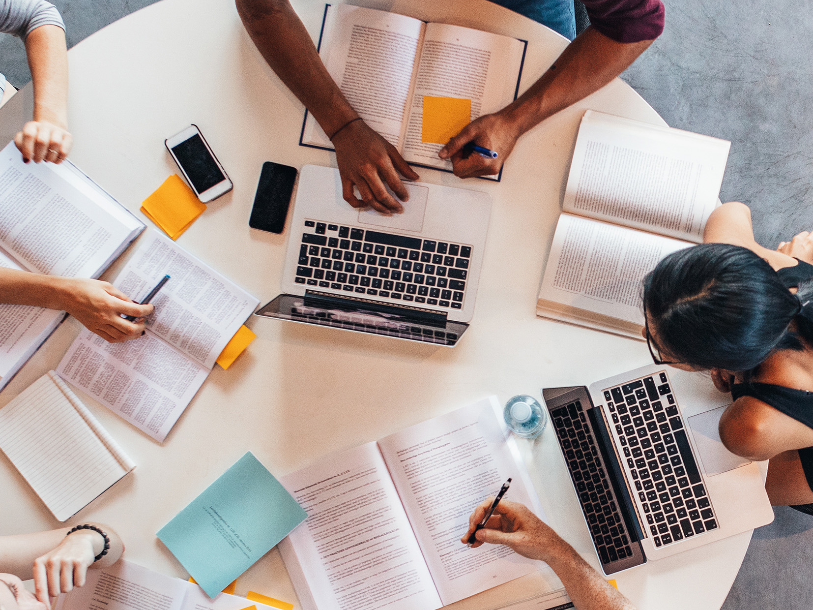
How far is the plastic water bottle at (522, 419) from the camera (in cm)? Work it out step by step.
Edge pixels: (525, 394), (525, 438)
Actual span across the line of sight ≈ 8.6 cm
Span in the image = 438 − 394 = 44 px
Focal length ≈ 950 px
Depth = focal length × actual span / span in the image = 950 × 8.6 / 44 = 185.7 cm
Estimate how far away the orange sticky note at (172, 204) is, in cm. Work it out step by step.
Edge pixels: (190, 188), (156, 225)
Actual span across the line of sight ≈ 10.0 cm
Span in the image = √((190 − 156)² + (225 − 188)²) = 50 px
Depth = focal length × actual span / span in the image = 950 × 10.0 / 50 = 190.0 cm
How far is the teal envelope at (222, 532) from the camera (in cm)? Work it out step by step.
Edge pixels: (184, 568), (280, 483)
Actual span across the line of sight ≈ 24.8 cm
Span in the image = √((280 − 184)² + (568 − 483)²) = 128 px
Depth = focal length × actual span / span in the image = 950 × 24.8 / 128 = 184.1 cm
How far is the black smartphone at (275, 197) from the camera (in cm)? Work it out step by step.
Edge pixels: (280, 164), (264, 230)
Actual span across the line of sight ≈ 13.7 cm
Span in the image = √((280 − 264)² + (230 − 164)²) = 68 px
Depth = focal length × actual span / span in the image = 950 × 13.7 / 68 = 191.4 cm
